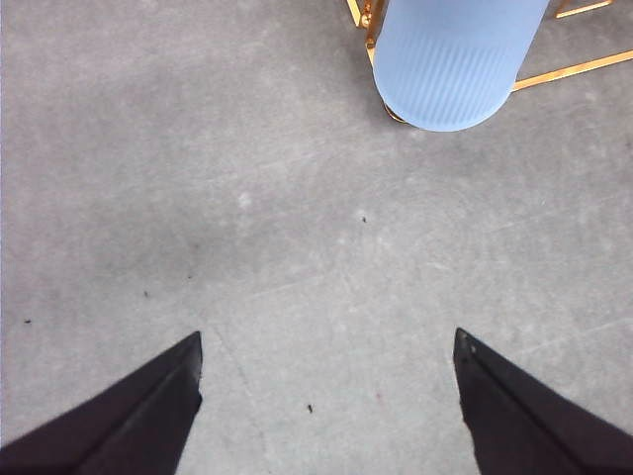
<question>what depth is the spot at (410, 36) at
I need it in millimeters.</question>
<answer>Around 220 millimeters.</answer>
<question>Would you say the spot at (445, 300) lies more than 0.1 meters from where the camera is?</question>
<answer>Yes.</answer>
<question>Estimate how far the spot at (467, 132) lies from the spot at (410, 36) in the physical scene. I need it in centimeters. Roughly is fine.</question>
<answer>Around 11 centimeters.</answer>
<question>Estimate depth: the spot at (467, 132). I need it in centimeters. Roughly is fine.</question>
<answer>Around 31 centimeters.</answer>
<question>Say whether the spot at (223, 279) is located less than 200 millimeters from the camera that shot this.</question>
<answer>No.</answer>
